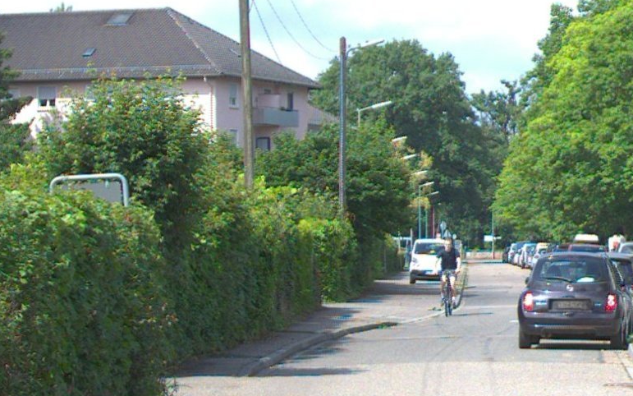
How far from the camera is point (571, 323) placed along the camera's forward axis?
4359cm

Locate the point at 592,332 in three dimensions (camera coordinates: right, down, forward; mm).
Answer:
(4289, 2073, 43630)

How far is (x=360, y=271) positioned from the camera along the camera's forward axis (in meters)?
77.8

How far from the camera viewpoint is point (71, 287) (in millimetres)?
17985

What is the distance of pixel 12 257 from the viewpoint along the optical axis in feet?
56.1

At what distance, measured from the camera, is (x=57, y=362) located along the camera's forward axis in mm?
17376

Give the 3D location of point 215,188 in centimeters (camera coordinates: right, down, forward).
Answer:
(-123, -11, 3448)

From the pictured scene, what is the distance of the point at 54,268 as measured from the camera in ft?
56.4

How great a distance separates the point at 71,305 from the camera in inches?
694

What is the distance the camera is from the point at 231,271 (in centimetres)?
3924

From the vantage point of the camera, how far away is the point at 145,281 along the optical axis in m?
21.3
